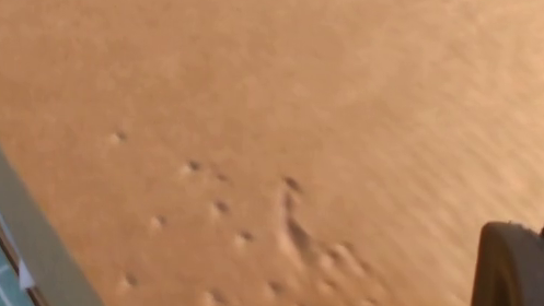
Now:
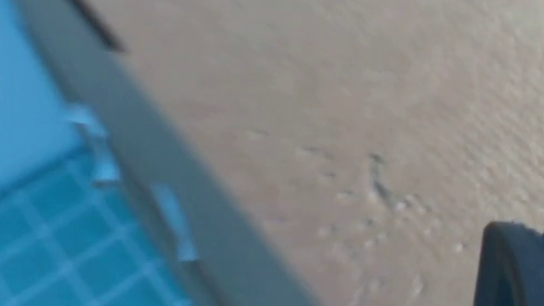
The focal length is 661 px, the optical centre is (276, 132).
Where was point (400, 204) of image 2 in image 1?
[325, 259]
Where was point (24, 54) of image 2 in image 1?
out of view
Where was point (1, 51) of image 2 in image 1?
out of view
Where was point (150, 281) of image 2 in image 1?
out of view
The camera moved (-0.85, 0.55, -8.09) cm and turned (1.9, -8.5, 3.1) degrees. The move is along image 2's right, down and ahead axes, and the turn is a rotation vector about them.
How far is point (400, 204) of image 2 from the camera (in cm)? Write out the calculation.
In image 1: (325, 259)
Lens distortion: small
Without the rotation = (325, 259) rotated by (-1.9, 8.5, -3.1) degrees = (434, 280)
Parallax in y = 280 - 204 = 76 px
Pixels from centre = 280 - 132 = 148 px
Depth = (focal length * move down - pixels from centre * move ahead) / parallax = (661 * 0.55 - 148 * (-8.09)) / 76 = (363.55 - (-1197.32)) / 76 = 1560.87 / 76 = 20.5 cm
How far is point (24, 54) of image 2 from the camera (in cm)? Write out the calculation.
In image 1: out of view, so can't triangulate
Depth by eye ~ 45.2 cm
